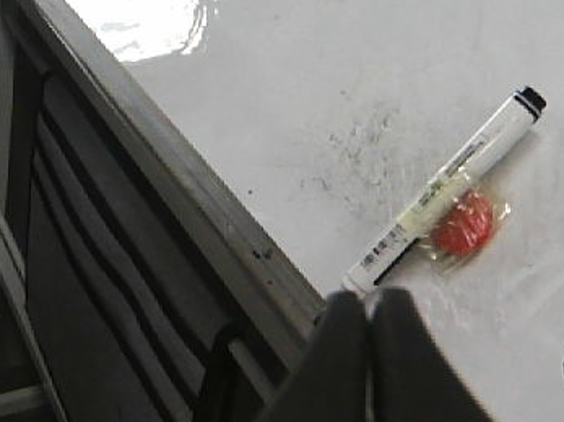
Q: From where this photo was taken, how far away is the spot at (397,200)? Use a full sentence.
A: The estimated depth of the spot at (397,200) from the camera is 37.5 centimetres.
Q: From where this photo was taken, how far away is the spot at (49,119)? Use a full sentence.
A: The estimated depth of the spot at (49,119) from the camera is 80.1 centimetres.
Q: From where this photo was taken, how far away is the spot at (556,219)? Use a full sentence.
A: The estimated depth of the spot at (556,219) from the camera is 32.2 centimetres.
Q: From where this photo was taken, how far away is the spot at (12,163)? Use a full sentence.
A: The estimated depth of the spot at (12,163) from the camera is 106.4 centimetres.
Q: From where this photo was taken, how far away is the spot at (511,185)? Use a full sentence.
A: The estimated depth of the spot at (511,185) from the camera is 34.2 centimetres.
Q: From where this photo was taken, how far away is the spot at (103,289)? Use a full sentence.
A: The estimated depth of the spot at (103,289) from the camera is 70.6 centimetres.
